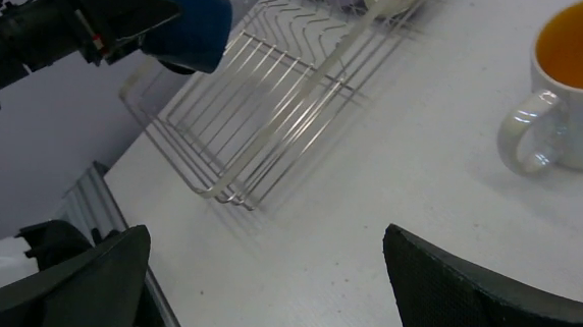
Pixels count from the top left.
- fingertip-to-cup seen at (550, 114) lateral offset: 20.6 centimetres to the right
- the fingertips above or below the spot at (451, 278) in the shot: above
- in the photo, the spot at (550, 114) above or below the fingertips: above
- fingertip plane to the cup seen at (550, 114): 13.6 centimetres
